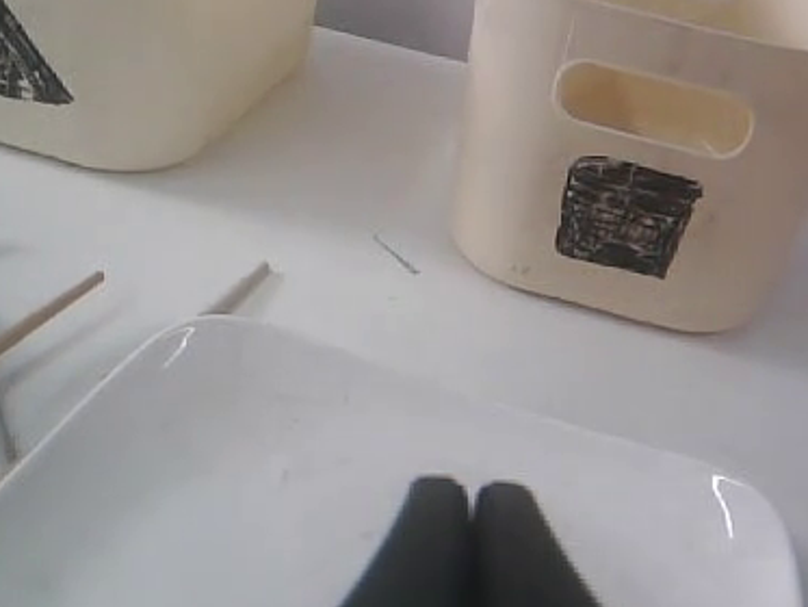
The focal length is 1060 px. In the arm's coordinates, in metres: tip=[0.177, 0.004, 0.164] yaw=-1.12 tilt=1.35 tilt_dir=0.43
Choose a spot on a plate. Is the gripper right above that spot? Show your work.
Plate: at (159, 560)
Going straight down, the gripper lands: below the image
Offset right in the image ≈ -0.070 m
Offset up in the image ≈ 0.140 m
Image right, in the arm's axes = (cos(yaw), sin(yaw)) = (cos(-1.12), sin(-1.12)) = (0.436, -0.900)
Image up, in the arm's axes = (-sin(yaw), cos(yaw)) = (0.900, 0.436)
Move = offset right · image right + offset up · image up = -0.070 · (0.436, -0.900) + 0.140 · (0.900, 0.436) = (0.095, 0.124) m
Goal = tip + move = (0.177, 0.004) + (0.095, 0.124) = (0.272, 0.128) m
Distance to move = √(0.095² + 0.124²) = 0.156 m
Lined up (within 0.02 m)? 0.156 ≥ 0.02, so no
